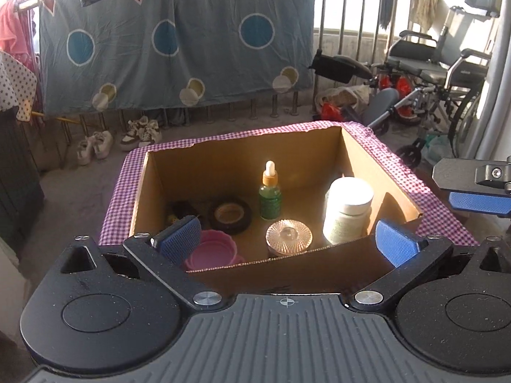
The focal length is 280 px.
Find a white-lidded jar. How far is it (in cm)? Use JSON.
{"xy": [349, 200], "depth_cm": 30.1}
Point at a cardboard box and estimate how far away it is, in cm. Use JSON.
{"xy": [209, 170], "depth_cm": 40.0}
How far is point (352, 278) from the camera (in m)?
0.29
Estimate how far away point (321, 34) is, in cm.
159.4
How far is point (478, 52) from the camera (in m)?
1.01
